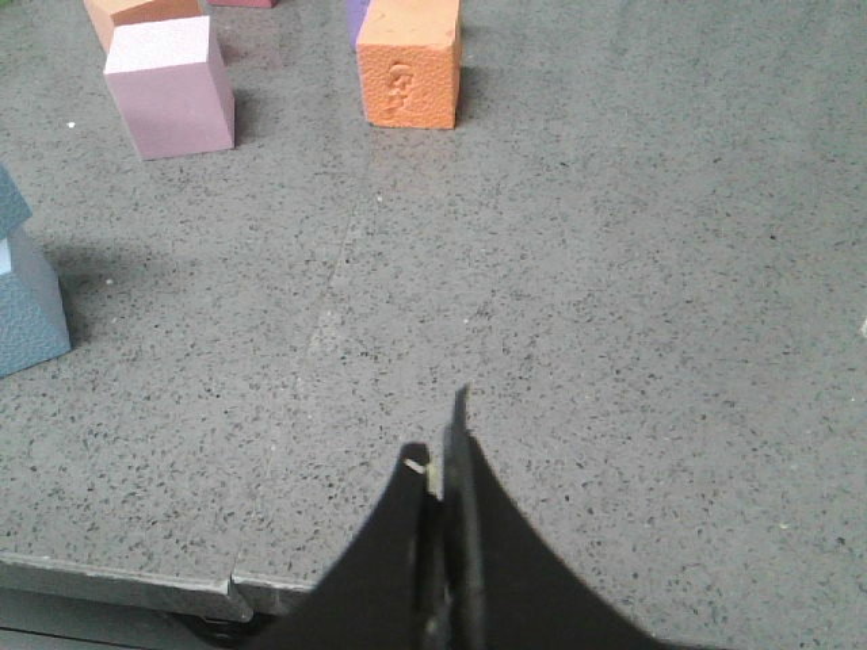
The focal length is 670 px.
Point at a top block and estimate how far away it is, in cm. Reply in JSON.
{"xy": [408, 44], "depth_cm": 40.9}
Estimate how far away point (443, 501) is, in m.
0.097
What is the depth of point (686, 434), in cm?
29.3
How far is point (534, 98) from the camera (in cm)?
47.0
